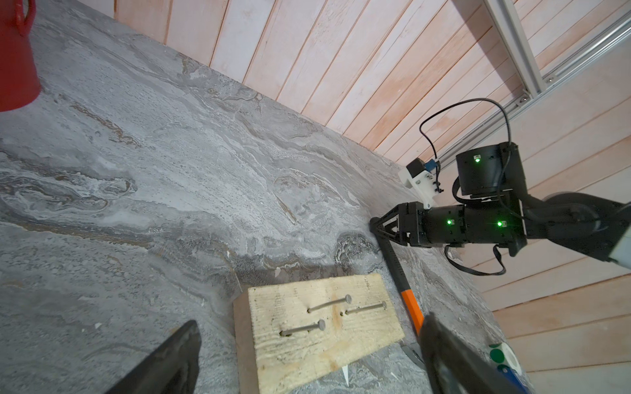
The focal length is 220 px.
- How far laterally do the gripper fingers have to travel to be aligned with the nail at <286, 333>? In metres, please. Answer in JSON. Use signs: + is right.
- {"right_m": -0.021}
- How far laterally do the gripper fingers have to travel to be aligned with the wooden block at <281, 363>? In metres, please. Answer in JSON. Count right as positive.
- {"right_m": -0.023}
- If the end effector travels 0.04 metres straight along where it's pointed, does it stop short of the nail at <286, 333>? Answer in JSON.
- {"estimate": true}
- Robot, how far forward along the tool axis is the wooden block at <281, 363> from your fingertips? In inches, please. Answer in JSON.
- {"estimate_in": 1.6}
